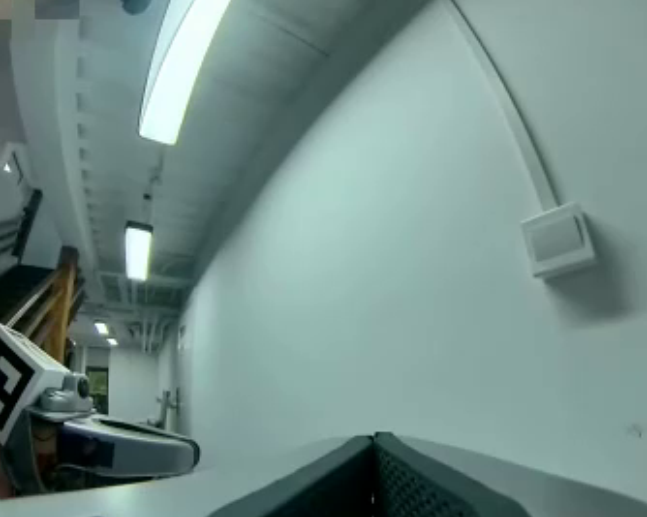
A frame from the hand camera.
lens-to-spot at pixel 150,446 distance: 184 millimetres
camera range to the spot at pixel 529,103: 422 millimetres
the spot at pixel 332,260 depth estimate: 861 millimetres
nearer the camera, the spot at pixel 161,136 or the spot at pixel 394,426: The spot at pixel 394,426
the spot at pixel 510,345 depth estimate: 377 millimetres
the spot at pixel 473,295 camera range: 454 millimetres
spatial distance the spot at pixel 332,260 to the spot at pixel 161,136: 1058 millimetres
